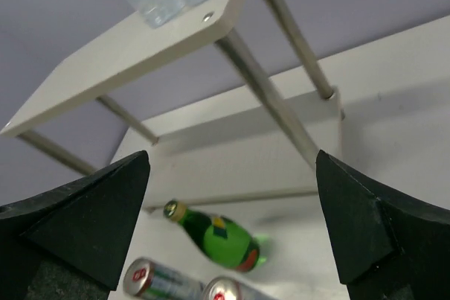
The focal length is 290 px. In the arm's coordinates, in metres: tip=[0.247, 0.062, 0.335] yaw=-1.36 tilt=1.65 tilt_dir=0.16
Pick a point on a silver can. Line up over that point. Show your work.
Silver can: at (149, 281)
Spot straight below the gripper: below the picture
Gap right in the picture: about -0.285 m
Gap up in the picture: about 0.039 m
Picture right, in the arm's axes = (cos(yaw), sin(yaw)) = (cos(-1.36), sin(-1.36)) = (0.209, -0.978)
Picture up, in the arm's axes = (-sin(yaw), cos(yaw)) = (0.978, 0.209)
Move = gap right * picture right + gap up * picture up = -0.285 * (0.209, -0.978) + 0.039 * (0.978, 0.209) = (-0.021, 0.287) m
Goal = tip + move = (0.247, 0.062) + (-0.021, 0.287) = (0.226, 0.349) m
Distance to move = sqrt((-0.021)^2 + 0.287^2) = 0.288 m
Lined up already (within 0.02 m)? 0.288 >= 0.02, so no
